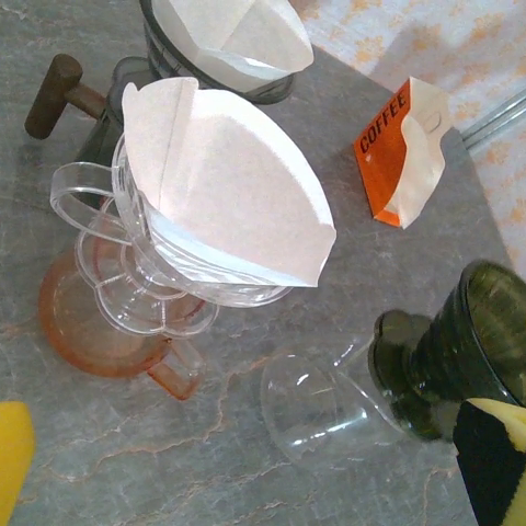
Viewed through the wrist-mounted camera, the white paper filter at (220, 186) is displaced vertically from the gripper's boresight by 2 cm up.
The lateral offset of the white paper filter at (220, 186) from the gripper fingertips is 1 cm to the left.
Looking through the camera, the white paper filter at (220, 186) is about 19 cm away.
